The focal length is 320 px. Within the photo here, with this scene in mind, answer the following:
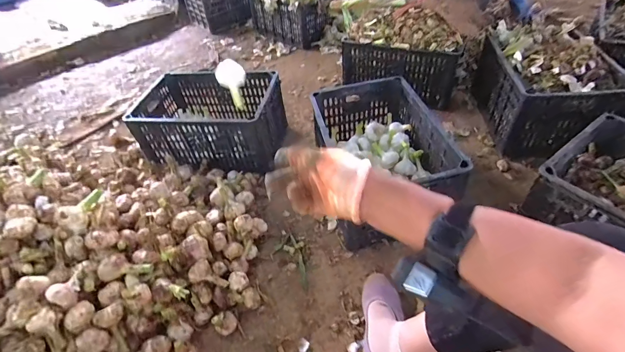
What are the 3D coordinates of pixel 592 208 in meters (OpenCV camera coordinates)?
(0.562, 0.066, 0.651)

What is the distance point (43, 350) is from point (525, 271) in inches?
31.44

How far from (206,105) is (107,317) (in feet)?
2.78

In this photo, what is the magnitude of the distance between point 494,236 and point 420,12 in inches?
44.87

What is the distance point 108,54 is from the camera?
78.66 inches

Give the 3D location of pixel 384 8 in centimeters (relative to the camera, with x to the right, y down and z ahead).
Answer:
(28.1, -65.4, 126.5)

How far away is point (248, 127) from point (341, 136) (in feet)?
1.06

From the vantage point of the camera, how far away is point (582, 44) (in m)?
1.02

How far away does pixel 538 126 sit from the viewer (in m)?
0.97

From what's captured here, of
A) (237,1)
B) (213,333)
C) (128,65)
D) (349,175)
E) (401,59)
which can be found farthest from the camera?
(237,1)

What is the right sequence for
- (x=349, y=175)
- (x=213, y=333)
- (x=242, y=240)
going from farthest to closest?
(x=242, y=240) → (x=213, y=333) → (x=349, y=175)

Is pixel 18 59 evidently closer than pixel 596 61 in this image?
No

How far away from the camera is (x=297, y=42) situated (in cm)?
183.4

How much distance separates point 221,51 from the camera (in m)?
1.87

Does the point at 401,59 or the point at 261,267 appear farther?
the point at 401,59

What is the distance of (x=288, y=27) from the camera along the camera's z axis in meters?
1.80

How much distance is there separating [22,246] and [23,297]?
0.18 meters

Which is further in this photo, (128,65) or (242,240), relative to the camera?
(128,65)

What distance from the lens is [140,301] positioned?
0.66 metres

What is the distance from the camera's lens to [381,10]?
1.28m

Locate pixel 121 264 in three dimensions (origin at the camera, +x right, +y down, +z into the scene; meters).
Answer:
(-0.423, 0.196, 0.717)

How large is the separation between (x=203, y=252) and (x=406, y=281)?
0.58 metres

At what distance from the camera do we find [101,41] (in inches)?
78.60
